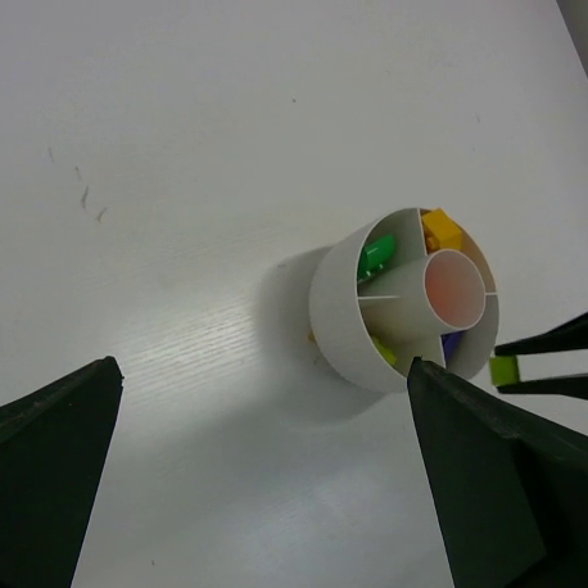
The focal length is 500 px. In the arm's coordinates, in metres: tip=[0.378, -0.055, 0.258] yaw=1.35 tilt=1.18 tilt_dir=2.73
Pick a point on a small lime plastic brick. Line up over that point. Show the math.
Small lime plastic brick: at (503, 366)
Going straight down, the gripper lands at: (135, 417)
Error right in the picture ~ 0.170 m
Error up in the picture ~ 0.020 m
Picture right, in the arm's axes = (cos(yaw), sin(yaw)) = (cos(1.35), sin(1.35)) = (0.219, 0.976)
Picture up, in the arm's axes = (-sin(yaw), cos(yaw)) = (-0.976, 0.219)
Move = error right * picture right + error up * picture up = 0.170 * (0.219, 0.976) + 0.020 * (-0.976, 0.219) = (0.018, 0.170) m
New position = tip + move = (0.378, -0.055) + (0.018, 0.170) = (0.396, 0.115) m
Distance to move = sqrt(0.018**2 + 0.170**2) = 0.171 m
Lined up before moving (within 0.02 m)? 0.171 >= 0.02, so no
